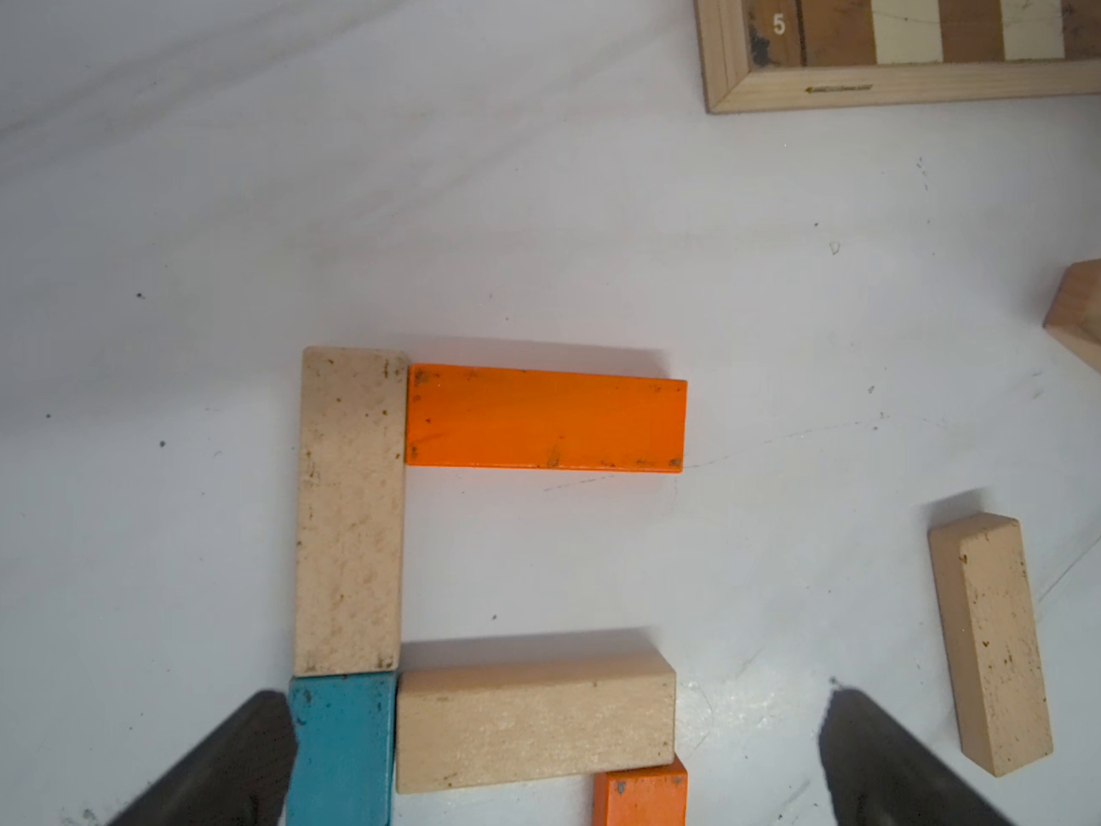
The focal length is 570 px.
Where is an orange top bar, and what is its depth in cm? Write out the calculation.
Position in the image: (544, 416)
Edge pixels: (408, 415), (684, 425)
Size in the image = √((684 - 408)² + (425 - 415)²) = 276 px
Actual size ≈ 8.8 cm
Distance = focal length · actual size / size in the image = 570 · 8.8 / 276 = 18.2 cm
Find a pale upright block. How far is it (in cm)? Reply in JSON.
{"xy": [348, 510], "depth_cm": 16.7}
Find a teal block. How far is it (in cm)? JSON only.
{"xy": [340, 795], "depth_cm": 16.7}
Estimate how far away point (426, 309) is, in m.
0.184
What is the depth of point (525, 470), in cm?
19.2
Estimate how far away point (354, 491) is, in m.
0.167
